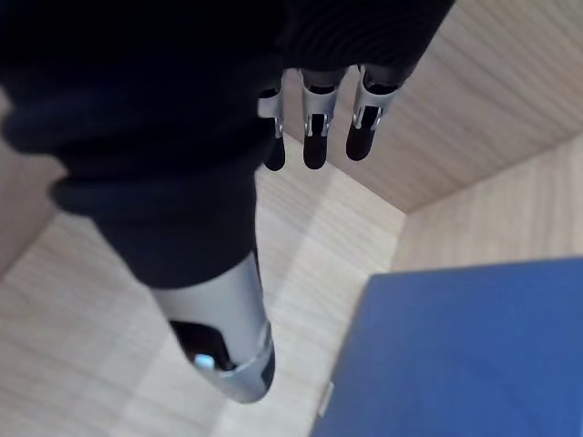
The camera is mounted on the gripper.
Q: Need to know the nearer one: the spot at x=506, y=135 or the spot at x=404, y=418.
A: The spot at x=404, y=418
Q: Need to know the nearer one: the blue folder near x=455, y=355 or the spot at x=147, y=117.
A: The spot at x=147, y=117
Q: Need to know the nearer one: the spot at x=405, y=173 or the spot at x=438, y=413.
A: The spot at x=438, y=413
Q: Need to know the nearer one: the spot at x=225, y=349 or the spot at x=404, y=407.
A: The spot at x=225, y=349
Q: Judging from the image, how far is the spot at x=438, y=413 from the spot at x=506, y=135?
A: 283 mm
